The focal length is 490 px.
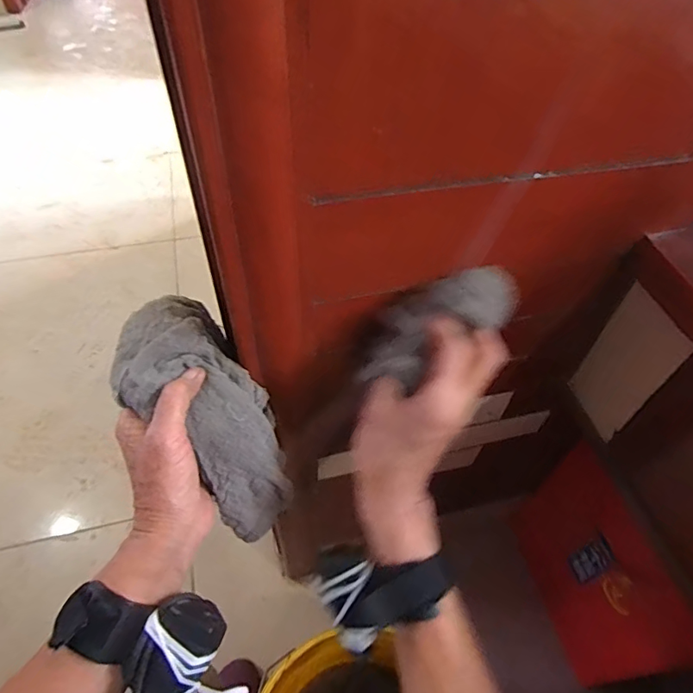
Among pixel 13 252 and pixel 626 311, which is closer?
pixel 626 311

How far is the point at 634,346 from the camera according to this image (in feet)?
1.417

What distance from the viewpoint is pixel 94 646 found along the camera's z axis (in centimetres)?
28.3

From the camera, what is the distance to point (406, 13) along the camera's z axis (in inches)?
8.63

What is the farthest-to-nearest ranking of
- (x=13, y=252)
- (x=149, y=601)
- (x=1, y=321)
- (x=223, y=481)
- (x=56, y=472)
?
1. (x=13, y=252)
2. (x=1, y=321)
3. (x=56, y=472)
4. (x=223, y=481)
5. (x=149, y=601)

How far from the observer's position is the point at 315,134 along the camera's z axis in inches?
9.69

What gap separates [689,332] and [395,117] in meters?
0.268

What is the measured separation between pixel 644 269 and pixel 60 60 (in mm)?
2285

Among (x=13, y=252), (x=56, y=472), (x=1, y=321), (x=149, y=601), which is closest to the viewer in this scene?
(x=149, y=601)

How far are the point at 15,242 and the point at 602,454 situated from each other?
55.44 inches

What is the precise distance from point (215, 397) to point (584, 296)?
31.9 centimetres

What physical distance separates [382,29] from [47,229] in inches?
53.86

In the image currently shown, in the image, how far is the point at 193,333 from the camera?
1.149 ft

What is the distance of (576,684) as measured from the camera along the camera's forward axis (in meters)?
0.733

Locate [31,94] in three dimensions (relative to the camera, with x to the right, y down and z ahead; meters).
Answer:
(-1.128, -0.903, 1.760)

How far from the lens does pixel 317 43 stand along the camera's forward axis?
0.218 meters

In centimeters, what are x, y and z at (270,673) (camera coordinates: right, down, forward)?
(-8.5, 36.3, 54.5)

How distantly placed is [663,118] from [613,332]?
20.9cm

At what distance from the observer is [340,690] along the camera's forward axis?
678 mm

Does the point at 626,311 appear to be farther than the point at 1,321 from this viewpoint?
No

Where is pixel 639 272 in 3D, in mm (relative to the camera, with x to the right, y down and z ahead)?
(225, -57, 378)

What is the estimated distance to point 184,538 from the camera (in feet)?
1.042

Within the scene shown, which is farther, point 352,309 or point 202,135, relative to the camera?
point 352,309
